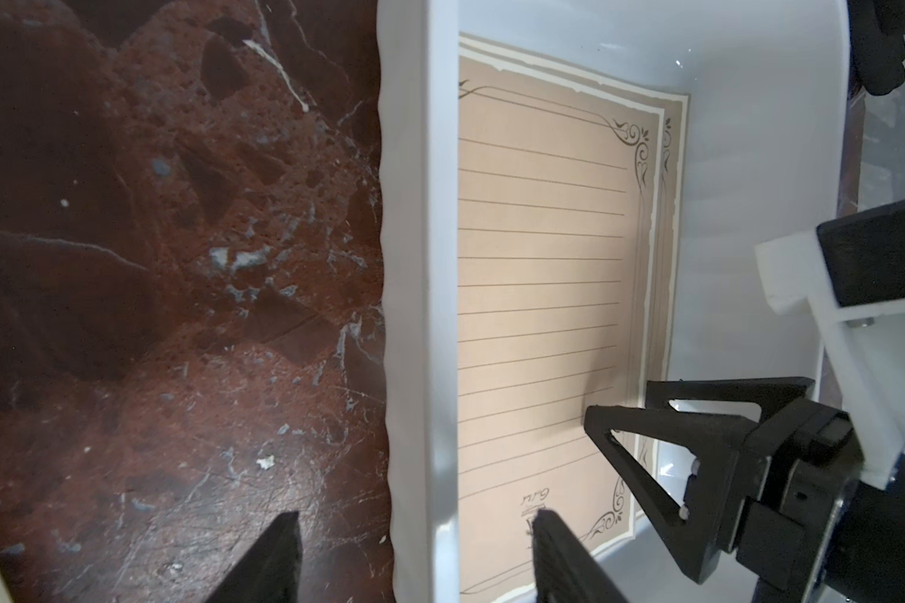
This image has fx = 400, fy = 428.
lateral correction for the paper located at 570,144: right
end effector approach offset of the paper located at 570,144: 6 inches
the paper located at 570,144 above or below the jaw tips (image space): above
